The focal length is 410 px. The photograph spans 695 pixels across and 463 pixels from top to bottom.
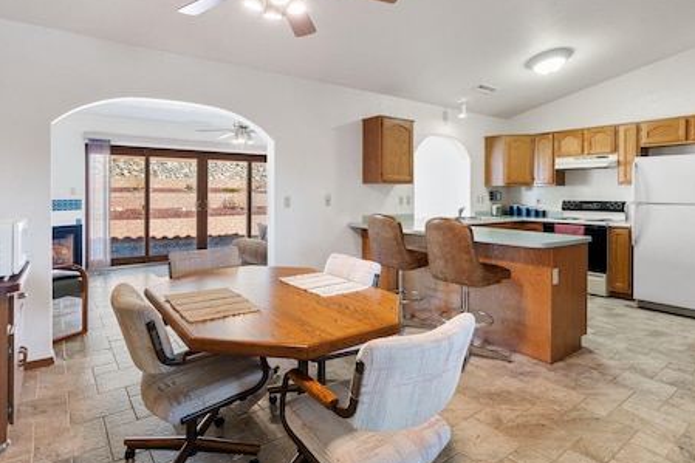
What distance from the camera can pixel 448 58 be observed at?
3.96 metres

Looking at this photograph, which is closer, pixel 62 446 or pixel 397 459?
pixel 397 459

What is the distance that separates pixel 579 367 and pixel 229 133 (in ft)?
18.2

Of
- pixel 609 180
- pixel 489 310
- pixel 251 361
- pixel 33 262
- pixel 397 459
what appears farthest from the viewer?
pixel 609 180

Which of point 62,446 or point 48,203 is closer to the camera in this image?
point 62,446

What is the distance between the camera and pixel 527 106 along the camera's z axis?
5.75 m

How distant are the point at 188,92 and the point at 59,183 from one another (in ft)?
11.9

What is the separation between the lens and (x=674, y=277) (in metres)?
4.20

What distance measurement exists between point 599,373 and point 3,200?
4.25 meters

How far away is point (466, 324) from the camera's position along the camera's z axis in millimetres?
1326

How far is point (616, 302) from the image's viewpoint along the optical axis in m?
4.71

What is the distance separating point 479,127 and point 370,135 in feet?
7.40

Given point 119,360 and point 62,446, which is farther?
point 119,360

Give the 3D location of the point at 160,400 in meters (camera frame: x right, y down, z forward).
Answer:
(-0.74, 0.65, 1.66)

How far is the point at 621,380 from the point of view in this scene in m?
2.83

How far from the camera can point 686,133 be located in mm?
4430

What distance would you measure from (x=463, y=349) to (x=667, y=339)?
3.27 m

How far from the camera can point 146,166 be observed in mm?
6724

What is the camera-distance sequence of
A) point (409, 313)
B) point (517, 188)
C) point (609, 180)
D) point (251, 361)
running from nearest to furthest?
1. point (251, 361)
2. point (409, 313)
3. point (609, 180)
4. point (517, 188)

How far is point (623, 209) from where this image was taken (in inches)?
197

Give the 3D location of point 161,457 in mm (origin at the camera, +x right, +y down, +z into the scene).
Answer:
(-878, 1053, 2023)

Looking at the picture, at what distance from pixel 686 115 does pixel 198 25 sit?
519 cm

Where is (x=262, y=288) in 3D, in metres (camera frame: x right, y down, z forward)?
(-0.46, 0.30, 2.22)
